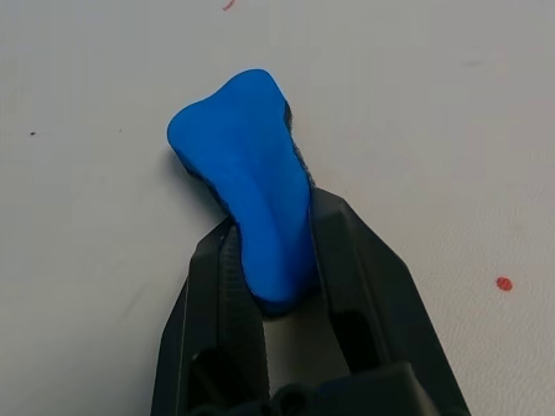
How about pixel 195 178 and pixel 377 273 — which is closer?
pixel 377 273

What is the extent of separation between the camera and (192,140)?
0.446 feet

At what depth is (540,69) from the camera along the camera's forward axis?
0.14 meters

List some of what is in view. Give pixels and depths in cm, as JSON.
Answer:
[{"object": "blue eraser", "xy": [247, 178], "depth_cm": 13.1}]

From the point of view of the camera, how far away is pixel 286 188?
0.420 ft

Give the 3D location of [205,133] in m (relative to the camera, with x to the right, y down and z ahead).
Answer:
(-0.020, -0.021, 0.136)

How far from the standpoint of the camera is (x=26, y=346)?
5.42 inches

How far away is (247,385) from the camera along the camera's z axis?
0.09 m

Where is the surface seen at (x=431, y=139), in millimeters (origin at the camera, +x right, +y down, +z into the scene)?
(43, -19, 136)

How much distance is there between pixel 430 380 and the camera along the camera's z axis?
76mm

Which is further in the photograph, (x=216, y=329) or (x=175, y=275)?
(x=175, y=275)

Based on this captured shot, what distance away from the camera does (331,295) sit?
9.5 centimetres

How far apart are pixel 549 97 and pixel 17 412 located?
16.8cm

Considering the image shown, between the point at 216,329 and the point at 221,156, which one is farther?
the point at 221,156

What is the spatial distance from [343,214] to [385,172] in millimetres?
31

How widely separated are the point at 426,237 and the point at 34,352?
11.2cm

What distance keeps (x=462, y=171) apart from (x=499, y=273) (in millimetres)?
28

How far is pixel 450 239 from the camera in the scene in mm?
124
